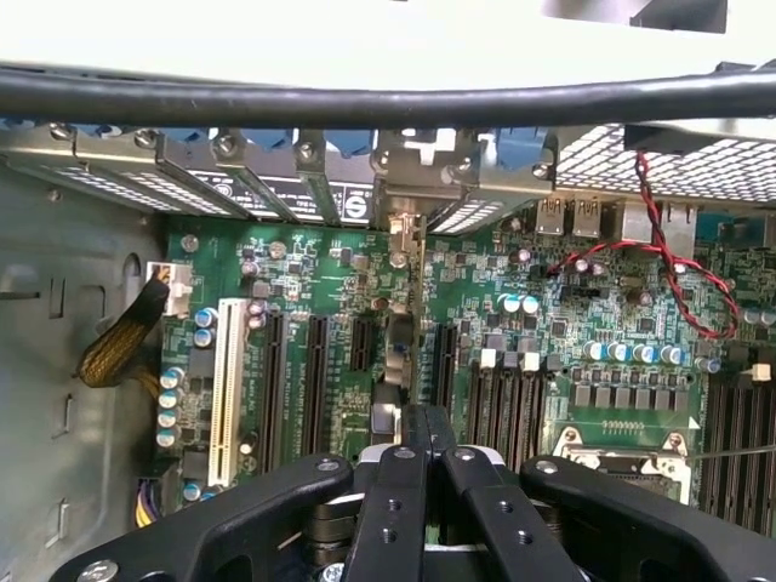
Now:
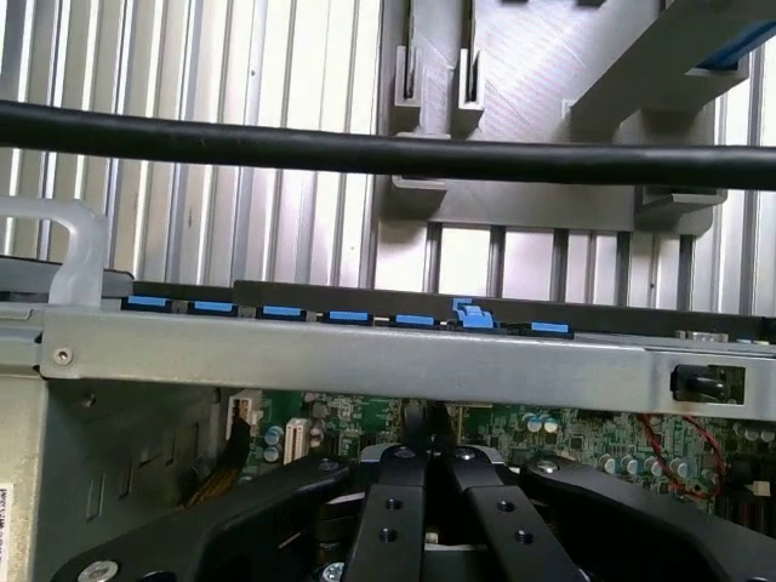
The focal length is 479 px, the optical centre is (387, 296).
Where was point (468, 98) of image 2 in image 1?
out of view
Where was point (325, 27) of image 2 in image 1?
out of view
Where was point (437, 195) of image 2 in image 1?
hidden
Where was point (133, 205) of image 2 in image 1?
hidden
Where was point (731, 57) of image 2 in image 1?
out of view
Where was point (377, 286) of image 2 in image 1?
hidden
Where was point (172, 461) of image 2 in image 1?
[62, 317]
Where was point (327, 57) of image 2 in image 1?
out of view
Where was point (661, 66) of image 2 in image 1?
out of view
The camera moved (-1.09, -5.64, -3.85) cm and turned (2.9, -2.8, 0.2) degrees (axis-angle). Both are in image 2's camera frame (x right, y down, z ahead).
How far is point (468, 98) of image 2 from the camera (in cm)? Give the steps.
Same point in image 1: out of view, so can't triangulate
Estimated depth ≈ 26.9 cm
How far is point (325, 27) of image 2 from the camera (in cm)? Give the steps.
Same point in image 1: out of view, so can't triangulate
Estimated depth ≈ 29.8 cm
